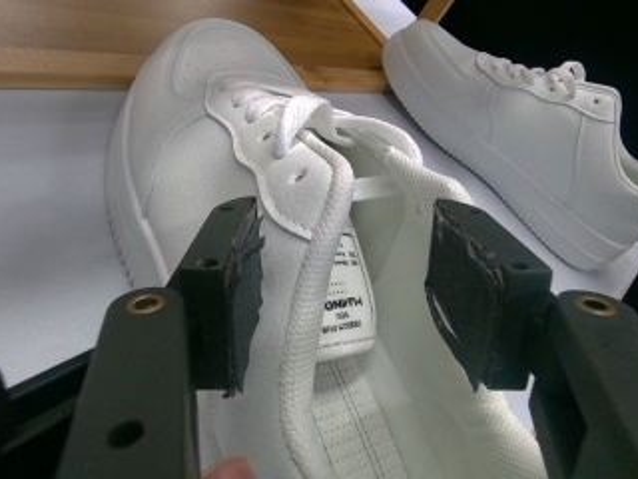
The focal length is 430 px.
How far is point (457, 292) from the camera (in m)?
0.096
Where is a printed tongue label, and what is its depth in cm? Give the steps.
Position in the image: (345, 338)
Endpoints: (344, 356), (360, 253)
Span in the image = sqrt((360 - 344)**2 + (356 - 253)**2) = 104 px
Physical span ~ 4.0 cm
Depth = focal length * physical span / span in the image = 430 * 4.0 / 104 = 16.5 cm
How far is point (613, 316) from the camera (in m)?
0.070
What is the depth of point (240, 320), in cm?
8.5
